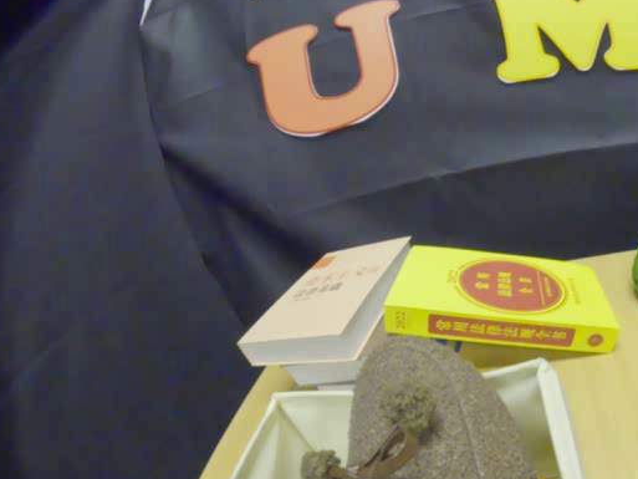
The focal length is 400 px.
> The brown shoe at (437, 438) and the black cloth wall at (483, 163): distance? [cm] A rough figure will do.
67 cm
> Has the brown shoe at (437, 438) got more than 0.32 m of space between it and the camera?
no
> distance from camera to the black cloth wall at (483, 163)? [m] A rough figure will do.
0.69 m
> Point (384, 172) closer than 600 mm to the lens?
no
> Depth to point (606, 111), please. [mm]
568 mm
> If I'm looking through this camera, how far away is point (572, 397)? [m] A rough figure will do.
0.30 m
